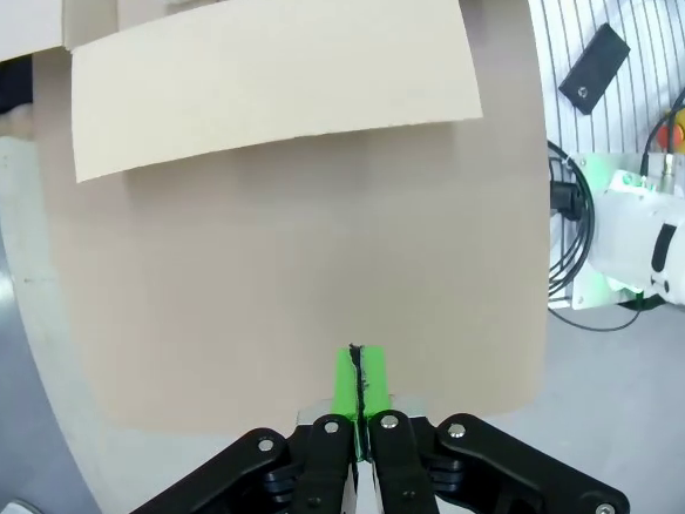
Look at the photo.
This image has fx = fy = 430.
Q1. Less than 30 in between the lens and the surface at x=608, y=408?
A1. no

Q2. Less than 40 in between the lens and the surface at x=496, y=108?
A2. yes

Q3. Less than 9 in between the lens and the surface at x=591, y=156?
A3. no

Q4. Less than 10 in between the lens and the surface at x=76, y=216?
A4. no

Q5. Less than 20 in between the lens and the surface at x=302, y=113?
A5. yes

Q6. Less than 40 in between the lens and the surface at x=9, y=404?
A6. no

